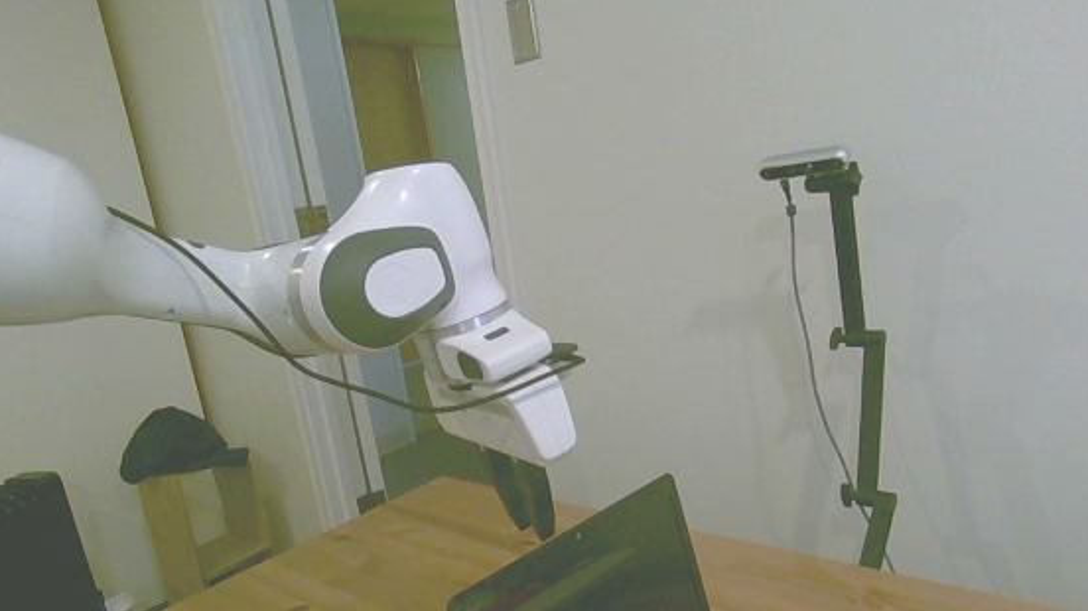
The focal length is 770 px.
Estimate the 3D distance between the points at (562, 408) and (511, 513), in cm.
16.8
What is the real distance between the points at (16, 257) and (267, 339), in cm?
23.2
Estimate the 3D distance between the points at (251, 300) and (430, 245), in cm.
15.5
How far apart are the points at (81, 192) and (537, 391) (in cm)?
32.4
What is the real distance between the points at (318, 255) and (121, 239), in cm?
12.5
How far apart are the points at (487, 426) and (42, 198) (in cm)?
36.7
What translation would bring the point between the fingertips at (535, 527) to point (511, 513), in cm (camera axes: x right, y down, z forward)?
-2.3, -1.2, 0.7
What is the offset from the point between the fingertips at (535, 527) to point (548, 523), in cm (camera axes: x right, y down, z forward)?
1.4, -0.9, -2.8
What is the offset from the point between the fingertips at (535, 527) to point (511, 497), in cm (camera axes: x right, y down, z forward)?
-2.3, -2.7, 0.5
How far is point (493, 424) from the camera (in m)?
0.666
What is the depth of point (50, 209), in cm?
40.8
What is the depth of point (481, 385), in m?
0.626
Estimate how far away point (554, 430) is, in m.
0.615
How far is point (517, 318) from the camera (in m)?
0.651
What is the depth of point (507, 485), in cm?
73.6
